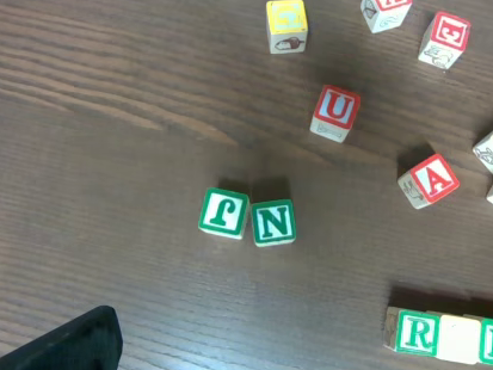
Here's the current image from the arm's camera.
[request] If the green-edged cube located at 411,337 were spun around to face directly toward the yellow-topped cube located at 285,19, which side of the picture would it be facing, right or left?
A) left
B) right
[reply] A) left
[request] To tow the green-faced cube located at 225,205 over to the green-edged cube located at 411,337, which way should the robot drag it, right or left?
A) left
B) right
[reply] B) right
